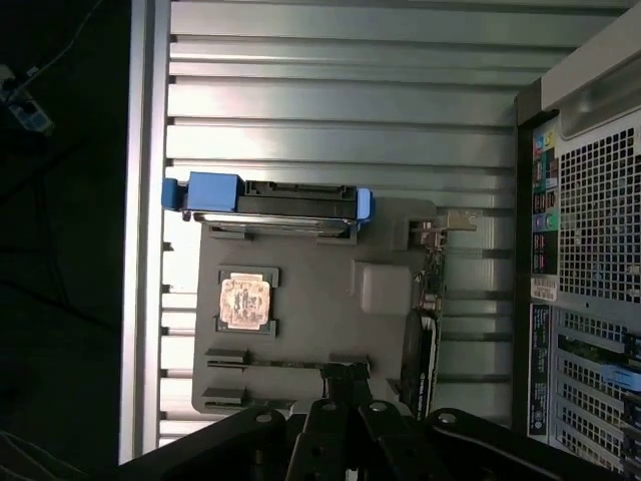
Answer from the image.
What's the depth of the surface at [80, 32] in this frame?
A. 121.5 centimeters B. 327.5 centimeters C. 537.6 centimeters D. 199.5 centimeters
A
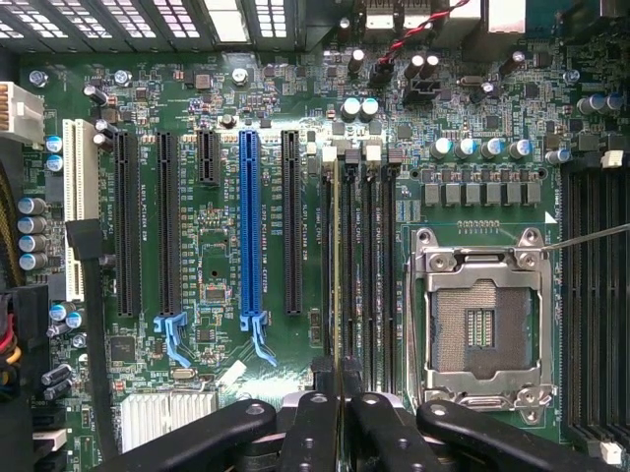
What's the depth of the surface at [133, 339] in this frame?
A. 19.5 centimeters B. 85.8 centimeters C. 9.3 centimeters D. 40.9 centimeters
A
